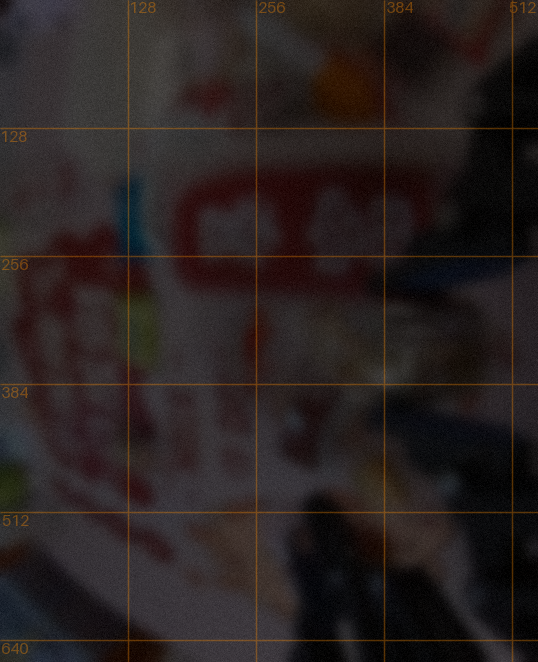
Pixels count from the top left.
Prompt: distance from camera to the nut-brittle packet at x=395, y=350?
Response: Close to 10 cm.

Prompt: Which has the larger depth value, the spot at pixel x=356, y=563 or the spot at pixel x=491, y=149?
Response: That's the spot at pixel x=356, y=563.

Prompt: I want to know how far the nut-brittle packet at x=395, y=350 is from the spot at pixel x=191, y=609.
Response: Just about 53 cm.

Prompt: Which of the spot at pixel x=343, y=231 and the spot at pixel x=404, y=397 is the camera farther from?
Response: The spot at pixel x=343, y=231 sits farther back.

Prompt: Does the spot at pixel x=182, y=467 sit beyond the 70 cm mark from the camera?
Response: No

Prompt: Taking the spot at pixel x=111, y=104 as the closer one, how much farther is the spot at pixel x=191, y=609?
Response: Around 18 cm deeper.

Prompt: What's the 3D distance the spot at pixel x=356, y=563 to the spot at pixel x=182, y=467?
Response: About 28 cm.

